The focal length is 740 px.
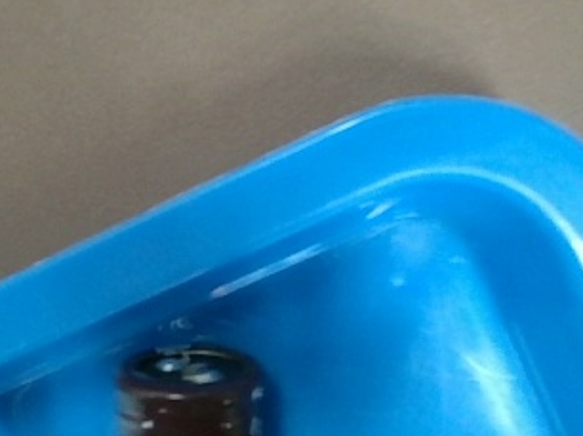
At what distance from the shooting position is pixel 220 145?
0.16 meters

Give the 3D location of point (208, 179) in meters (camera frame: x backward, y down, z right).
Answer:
(-0.157, -0.008, -0.018)

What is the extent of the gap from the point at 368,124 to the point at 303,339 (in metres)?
0.06

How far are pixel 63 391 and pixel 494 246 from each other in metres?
0.10

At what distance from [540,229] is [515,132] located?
19 millimetres

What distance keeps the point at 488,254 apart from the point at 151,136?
73 mm

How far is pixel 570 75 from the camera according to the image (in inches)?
6.06

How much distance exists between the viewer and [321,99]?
15.5 cm

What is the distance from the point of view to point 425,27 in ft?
0.50

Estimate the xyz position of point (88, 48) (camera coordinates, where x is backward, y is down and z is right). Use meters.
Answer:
(-0.154, -0.036, -0.043)

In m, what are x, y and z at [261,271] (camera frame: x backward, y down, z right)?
(-0.157, 0.011, -0.007)

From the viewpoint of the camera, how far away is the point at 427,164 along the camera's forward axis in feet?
0.41

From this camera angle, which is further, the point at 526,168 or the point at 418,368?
the point at 418,368

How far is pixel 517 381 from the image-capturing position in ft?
0.53

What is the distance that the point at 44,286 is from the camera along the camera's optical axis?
0.414ft

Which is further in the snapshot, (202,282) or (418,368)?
(418,368)

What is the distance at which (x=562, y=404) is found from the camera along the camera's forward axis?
15.6cm

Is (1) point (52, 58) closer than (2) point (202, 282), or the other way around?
(2) point (202, 282)

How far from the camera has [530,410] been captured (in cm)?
16.2

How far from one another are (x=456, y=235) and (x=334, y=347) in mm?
34

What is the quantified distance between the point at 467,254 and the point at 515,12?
0.161 feet
